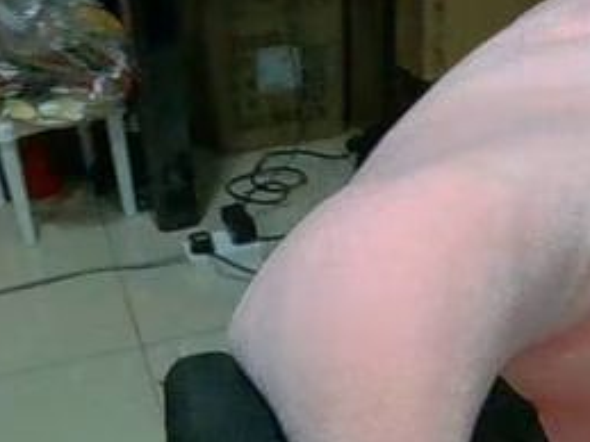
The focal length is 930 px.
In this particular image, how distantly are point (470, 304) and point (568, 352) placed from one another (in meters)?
0.037

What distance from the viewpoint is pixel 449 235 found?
0.075 m

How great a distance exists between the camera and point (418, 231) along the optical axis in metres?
0.075

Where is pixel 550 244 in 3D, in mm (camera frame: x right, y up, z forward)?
(23, -2, 85)

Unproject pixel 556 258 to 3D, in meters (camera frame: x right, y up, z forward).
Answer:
(0.024, -0.004, 0.086)

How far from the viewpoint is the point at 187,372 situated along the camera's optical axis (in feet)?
0.262

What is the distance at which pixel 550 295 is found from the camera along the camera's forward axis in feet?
0.281

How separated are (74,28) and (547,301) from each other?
157.2cm

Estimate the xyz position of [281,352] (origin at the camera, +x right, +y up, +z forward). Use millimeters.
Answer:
(-1, -10, 72)

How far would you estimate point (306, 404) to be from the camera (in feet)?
0.222

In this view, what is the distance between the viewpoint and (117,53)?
1602mm

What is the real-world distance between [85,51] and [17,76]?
0.400 feet

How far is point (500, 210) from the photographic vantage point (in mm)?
81

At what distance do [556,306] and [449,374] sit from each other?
0.027 meters

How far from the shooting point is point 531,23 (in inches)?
6.44

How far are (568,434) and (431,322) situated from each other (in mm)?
44

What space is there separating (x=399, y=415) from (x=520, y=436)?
14 mm

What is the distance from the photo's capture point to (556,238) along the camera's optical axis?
86 mm
